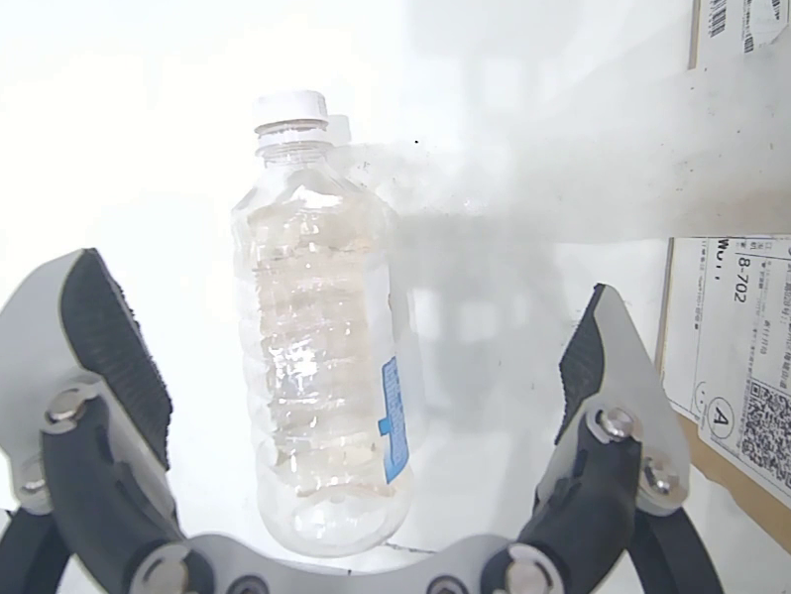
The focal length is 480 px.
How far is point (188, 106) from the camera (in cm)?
22.7
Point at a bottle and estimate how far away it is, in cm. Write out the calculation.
Location: (311, 237)
Edges: (299, 91), (338, 555)
Size in pixels = sqrt((338 - 299)^2 + (555 - 91)^2) = 466 px
True size: about 18.0 cm
Distance = focal length * true size / size in pixels = 480 * 18.0 / 466 = 18.5 cm
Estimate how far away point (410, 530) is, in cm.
24.5
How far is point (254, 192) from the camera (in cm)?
18.4
